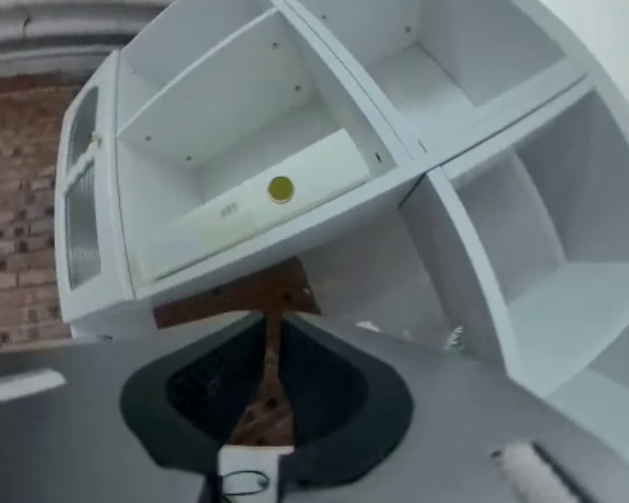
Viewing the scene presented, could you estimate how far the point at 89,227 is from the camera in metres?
0.305

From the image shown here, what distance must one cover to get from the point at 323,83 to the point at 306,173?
207mm

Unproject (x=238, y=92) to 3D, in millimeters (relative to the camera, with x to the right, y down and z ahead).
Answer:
(-138, -299, 348)

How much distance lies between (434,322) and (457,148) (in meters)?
0.608

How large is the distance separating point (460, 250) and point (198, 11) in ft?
2.354

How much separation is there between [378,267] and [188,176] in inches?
25.03

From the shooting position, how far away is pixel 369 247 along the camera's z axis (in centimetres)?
77.3

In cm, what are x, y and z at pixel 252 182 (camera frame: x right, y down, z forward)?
(-6.5, -7.2, 22.7)

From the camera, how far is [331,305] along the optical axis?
95.4 centimetres

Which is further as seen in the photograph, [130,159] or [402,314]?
[402,314]

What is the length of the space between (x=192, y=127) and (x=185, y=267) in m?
0.313

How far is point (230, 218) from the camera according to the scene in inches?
9.29

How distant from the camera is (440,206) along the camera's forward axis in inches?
8.07

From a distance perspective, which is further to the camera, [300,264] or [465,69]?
[300,264]

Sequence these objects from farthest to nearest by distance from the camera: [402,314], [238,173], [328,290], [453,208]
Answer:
[328,290]
[402,314]
[238,173]
[453,208]

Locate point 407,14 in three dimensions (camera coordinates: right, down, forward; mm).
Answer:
(214, -452, 302)

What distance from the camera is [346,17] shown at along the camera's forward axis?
0.893 feet

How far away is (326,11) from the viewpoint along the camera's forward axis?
9.76 inches

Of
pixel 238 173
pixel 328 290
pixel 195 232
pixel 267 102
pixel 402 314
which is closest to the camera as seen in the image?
pixel 195 232

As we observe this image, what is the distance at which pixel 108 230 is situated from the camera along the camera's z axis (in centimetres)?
27.1

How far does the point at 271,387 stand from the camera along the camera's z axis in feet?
2.594

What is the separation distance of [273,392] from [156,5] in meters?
1.694

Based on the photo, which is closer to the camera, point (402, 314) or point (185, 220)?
point (185, 220)
